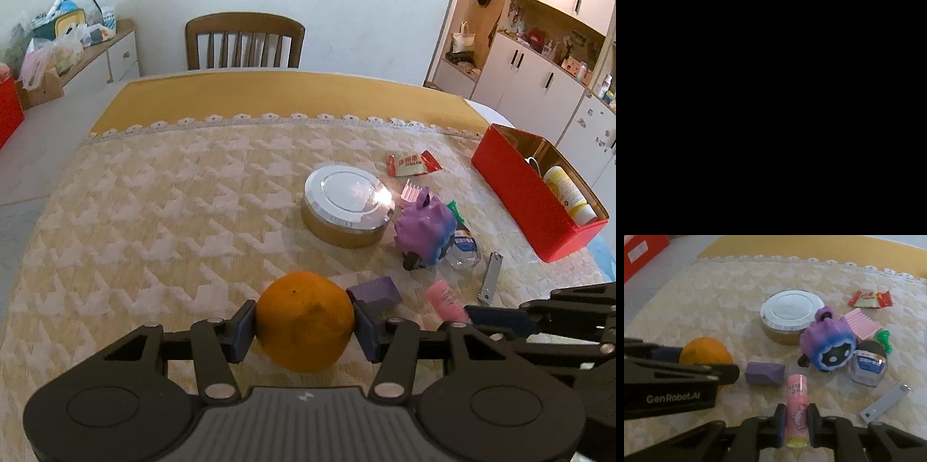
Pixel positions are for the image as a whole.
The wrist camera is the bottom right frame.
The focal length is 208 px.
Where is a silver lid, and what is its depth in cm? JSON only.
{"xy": [789, 316], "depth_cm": 22.5}
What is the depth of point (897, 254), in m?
0.36
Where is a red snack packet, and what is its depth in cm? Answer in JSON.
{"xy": [871, 299], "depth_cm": 24.9}
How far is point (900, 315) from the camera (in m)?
0.25
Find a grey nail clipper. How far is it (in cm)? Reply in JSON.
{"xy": [884, 403], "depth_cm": 17.8}
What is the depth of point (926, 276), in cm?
31.3
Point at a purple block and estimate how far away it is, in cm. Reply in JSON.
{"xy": [764, 373], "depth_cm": 19.6}
